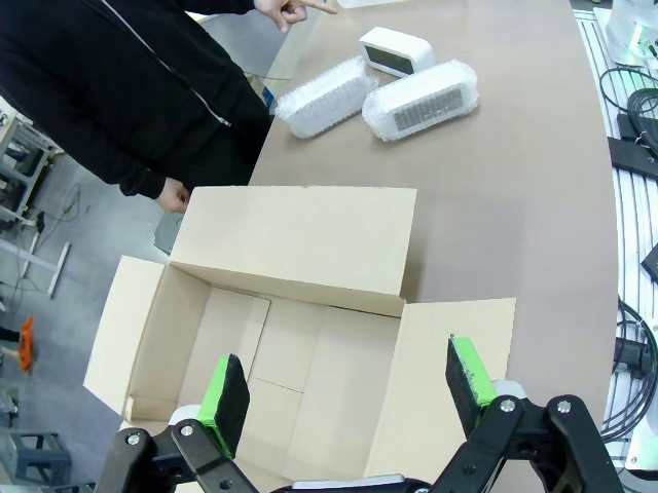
From this vantage point, how far off is the spot at (256, 453) (cm)? Digits only.
45.9

how far away is the spot at (388, 428) from the camera in this shot
In cm, please. Digits only.
31.9

Who's closer to the camera, the spot at (314, 256) or the spot at (101, 59)?
spot at (314, 256)

How much is the distance from the spot at (388, 428) to the spot at (314, 256) (cm)? Digits only.
20.1

Estimate the distance between the camera and the spot at (282, 134). In cm, please. Digits only.
67.2

Please estimate how far the spot at (273, 41) lies from the spot at (296, 48). In cm, please. Digits only.
29.8

Estimate the camera's range to the spot at (273, 41). In cm, please. Digits only.
249.0

